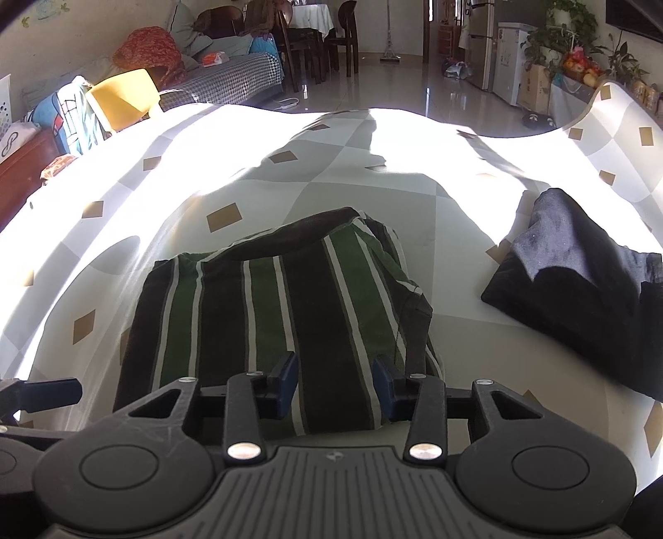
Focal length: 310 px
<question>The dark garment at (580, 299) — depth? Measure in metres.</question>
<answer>0.225 m.</answer>
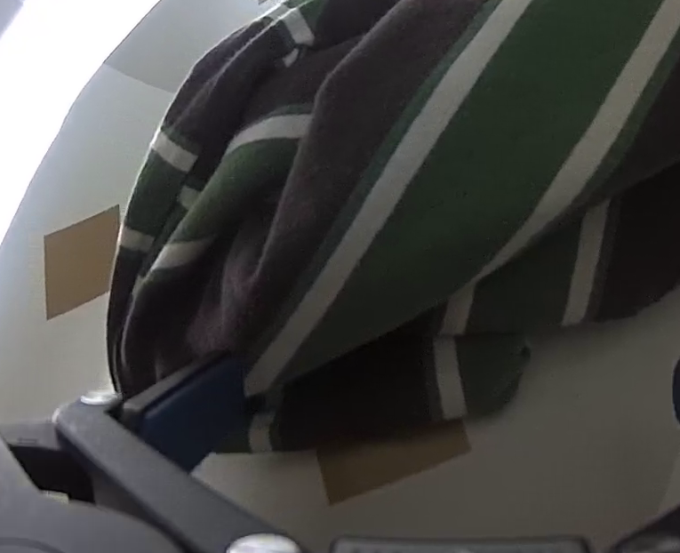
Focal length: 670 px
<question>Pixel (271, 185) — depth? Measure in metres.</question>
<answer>0.155 m.</answer>
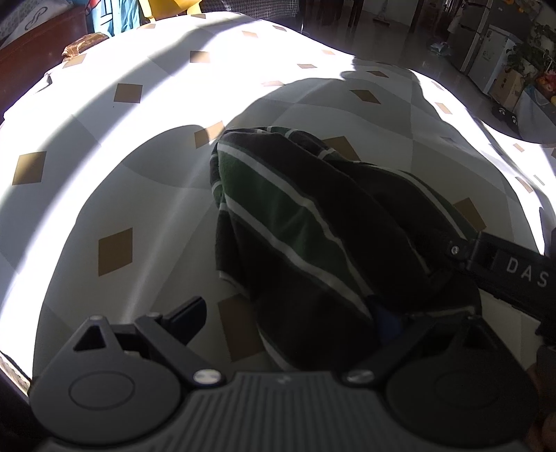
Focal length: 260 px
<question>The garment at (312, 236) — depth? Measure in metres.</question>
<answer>0.148 m.</answer>
